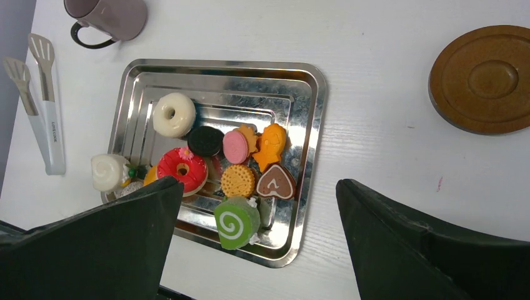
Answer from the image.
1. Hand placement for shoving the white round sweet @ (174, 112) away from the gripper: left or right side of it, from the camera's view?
right
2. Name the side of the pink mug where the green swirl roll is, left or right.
right
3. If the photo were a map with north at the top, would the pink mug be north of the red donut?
yes
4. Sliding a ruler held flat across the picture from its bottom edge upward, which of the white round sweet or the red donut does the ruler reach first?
the red donut
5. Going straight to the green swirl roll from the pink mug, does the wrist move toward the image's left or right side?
right
